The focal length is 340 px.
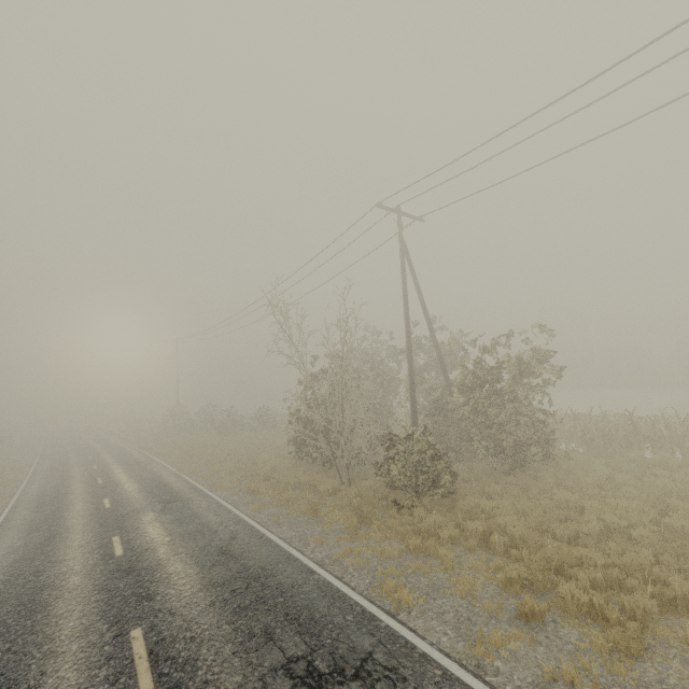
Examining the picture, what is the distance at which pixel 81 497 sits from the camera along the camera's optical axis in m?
16.4

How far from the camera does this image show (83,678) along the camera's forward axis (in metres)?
5.47

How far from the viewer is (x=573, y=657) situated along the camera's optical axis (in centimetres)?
521

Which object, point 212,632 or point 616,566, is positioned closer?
point 212,632

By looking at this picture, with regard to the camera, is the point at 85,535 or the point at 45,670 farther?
the point at 85,535

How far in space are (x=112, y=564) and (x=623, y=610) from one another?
11597 millimetres

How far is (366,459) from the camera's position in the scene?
16453mm

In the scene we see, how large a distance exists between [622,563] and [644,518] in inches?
91.5

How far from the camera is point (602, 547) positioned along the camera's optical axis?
8.12 m

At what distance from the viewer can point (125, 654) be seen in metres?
5.90

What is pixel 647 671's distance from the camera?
486 centimetres

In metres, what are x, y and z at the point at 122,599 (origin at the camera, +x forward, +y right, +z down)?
(7.55, -4.88, 5.58)

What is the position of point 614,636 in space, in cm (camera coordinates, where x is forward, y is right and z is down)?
(541, 424, 459)

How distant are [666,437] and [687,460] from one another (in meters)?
2.07

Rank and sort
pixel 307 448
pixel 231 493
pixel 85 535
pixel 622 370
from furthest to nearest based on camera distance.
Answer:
pixel 622 370, pixel 307 448, pixel 231 493, pixel 85 535

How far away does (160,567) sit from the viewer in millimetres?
8773

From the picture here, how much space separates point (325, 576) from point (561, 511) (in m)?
6.86

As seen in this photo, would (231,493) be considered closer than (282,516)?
No

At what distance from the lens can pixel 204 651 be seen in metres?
5.76

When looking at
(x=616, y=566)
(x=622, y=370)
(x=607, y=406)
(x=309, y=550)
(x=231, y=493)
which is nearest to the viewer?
(x=616, y=566)

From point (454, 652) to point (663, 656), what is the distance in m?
2.98
